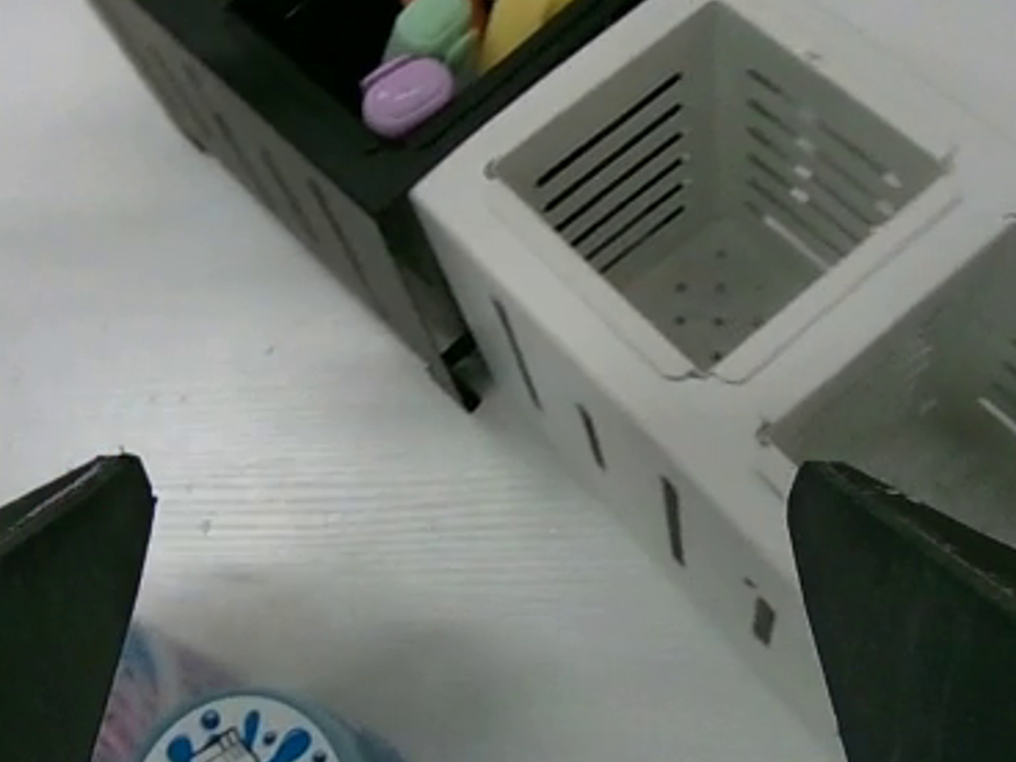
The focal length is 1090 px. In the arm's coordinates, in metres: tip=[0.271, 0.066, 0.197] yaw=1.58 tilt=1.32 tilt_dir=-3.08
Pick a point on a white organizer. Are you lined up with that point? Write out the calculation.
White organizer: at (694, 169)
Where the gripper would land if lowered vertically: (592, 691)
Gap right in the picture ≈ 0.042 m
Gap up in the picture ≈ 0.141 m
Picture right, in the arm's axes = (cos(yaw), sin(yaw)) = (cos(1.58), sin(1.58)) = (-0.009, 1.000)
Picture up, in the arm's axes = (-sin(yaw), cos(yaw)) = (-1.000, -0.009)
Move = gap right × picture right + gap up × picture up = 0.042 × (-0.009, 1.000) + 0.141 × (-1.000, -0.009) = (-0.141, 0.041) m
Goal = tip + move = (0.271, 0.066) + (-0.141, 0.041) = (0.130, 0.107) m
Distance to move = √((-0.141)² + 0.041²) = 0.147 m
Lined up (within 0.02 m)? 0.147 ≥ 0.02, so no
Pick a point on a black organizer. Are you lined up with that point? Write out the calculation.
Black organizer: at (277, 139)
Where the gripper would land if lowered vertically: (592, 691)
Gap right in the picture ≈ -0.067 m
Gap up in the picture ≈ 0.127 m
Picture right, in the arm's axes = (cos(yaw), sin(yaw)) = (cos(1.58), sin(1.58)) = (-0.009, 1.000)
Picture up, in the arm's axes = (-sin(yaw), cos(yaw)) = (-1.000, -0.009)
Move = gap right × picture right + gap up × picture up = -0.067 × (-0.009, 1.000) + 0.127 × (-1.000, -0.009) = (-0.126, -0.068) m
Goal = tip + move = (0.271, 0.066) + (-0.126, -0.068) = (0.145, -0.002) m
Distance to move = √((-0.126)² + (-0.068)²) = 0.143 m
Lined up (within 0.02 m)? 0.143 ≥ 0.02, so no
